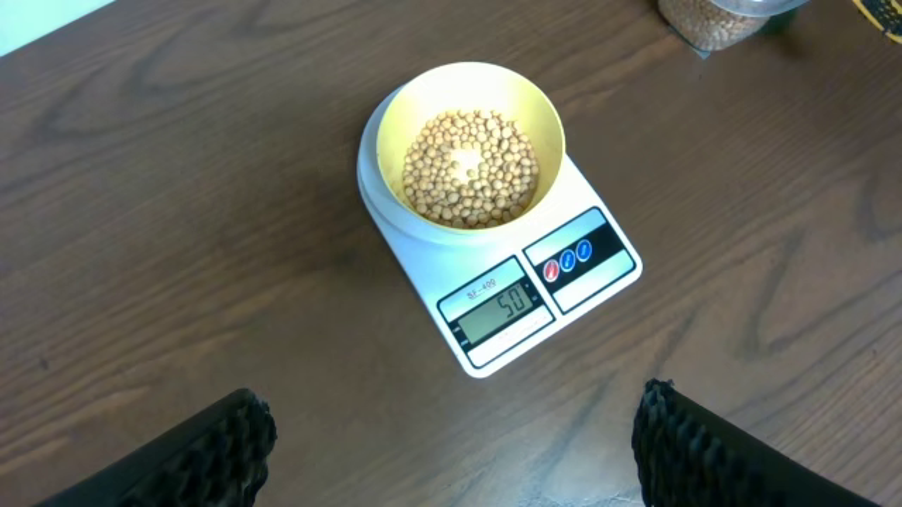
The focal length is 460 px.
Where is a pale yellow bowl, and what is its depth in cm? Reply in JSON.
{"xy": [468, 86], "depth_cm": 31.5}
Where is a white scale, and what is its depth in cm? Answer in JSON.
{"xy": [509, 283], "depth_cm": 32.7}
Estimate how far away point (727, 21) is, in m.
0.35
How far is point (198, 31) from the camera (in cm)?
42.0
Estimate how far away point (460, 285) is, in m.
0.33
